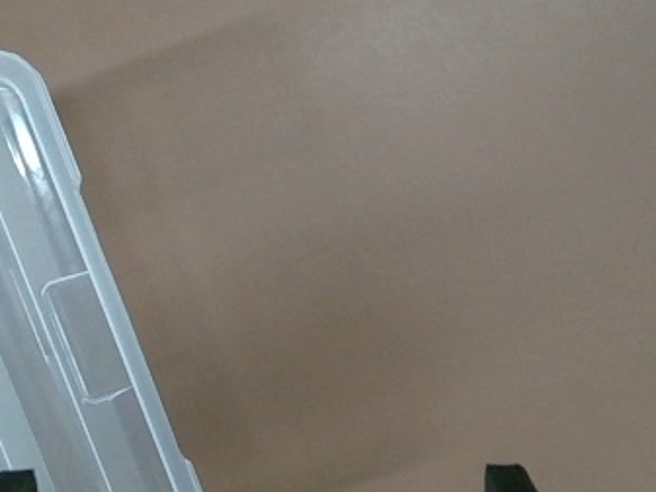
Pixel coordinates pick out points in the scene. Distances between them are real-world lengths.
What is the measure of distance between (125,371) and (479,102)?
355 mm

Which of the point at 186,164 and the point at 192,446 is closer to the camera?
the point at 186,164

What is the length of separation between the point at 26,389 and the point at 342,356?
270 millimetres

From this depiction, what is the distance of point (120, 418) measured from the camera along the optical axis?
20.08 inches

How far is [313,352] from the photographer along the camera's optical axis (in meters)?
0.676

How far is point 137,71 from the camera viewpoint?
2.099 feet

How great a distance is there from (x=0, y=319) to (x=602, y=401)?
0.496m

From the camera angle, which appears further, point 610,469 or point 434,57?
point 610,469

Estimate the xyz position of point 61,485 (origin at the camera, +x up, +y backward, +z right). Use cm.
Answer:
(-16.6, -52.8, -18.5)

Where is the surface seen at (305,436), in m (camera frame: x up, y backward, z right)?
(-0.170, -0.689, -0.021)

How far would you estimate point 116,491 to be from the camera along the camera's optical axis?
20.57 inches

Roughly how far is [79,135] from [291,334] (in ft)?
0.839

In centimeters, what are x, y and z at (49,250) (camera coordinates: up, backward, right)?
(-0.3, -49.8, -18.5)

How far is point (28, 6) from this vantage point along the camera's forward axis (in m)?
0.634

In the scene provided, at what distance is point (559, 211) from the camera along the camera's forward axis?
64.4 centimetres

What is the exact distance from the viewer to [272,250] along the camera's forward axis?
0.662m

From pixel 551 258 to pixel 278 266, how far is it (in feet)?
0.772

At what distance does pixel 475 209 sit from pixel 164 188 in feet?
0.882

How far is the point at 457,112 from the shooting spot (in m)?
0.634

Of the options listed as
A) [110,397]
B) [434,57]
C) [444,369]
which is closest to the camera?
[110,397]

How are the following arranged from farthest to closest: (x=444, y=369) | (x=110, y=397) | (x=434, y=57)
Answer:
(x=444, y=369) → (x=434, y=57) → (x=110, y=397)

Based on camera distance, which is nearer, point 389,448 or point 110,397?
point 110,397

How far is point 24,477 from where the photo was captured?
0.480ft
